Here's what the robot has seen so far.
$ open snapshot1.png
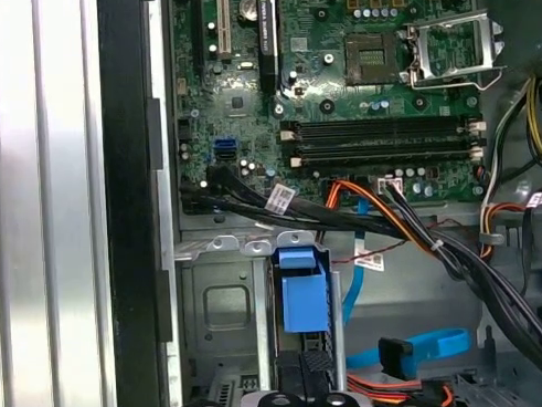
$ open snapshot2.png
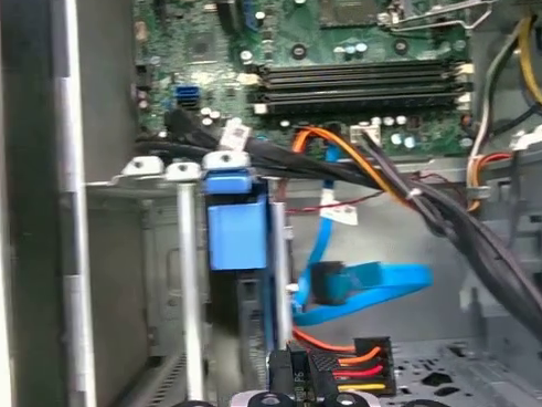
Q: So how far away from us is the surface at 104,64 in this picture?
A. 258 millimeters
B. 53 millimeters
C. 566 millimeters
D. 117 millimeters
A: A
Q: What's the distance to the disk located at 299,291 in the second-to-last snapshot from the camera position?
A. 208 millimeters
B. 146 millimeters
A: A
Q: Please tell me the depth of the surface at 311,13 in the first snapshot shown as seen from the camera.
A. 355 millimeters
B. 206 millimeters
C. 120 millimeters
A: A
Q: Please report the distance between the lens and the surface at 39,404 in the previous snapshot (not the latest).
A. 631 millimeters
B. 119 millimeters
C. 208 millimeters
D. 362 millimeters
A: D
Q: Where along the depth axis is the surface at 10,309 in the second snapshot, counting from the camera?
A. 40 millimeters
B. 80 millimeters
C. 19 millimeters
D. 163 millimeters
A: D
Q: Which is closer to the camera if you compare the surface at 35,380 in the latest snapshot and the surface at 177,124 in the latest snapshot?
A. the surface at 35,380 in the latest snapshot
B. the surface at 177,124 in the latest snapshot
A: A
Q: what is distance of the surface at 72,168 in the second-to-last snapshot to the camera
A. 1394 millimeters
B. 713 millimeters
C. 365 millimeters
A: C
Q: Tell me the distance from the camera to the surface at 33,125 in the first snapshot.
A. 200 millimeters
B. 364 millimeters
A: B
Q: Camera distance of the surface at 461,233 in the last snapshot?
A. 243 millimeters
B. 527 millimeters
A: A
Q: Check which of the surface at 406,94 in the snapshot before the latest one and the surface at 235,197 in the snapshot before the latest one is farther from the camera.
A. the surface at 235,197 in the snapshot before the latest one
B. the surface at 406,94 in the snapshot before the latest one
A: B
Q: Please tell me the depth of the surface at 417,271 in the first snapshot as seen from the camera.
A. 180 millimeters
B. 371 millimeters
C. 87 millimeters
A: B
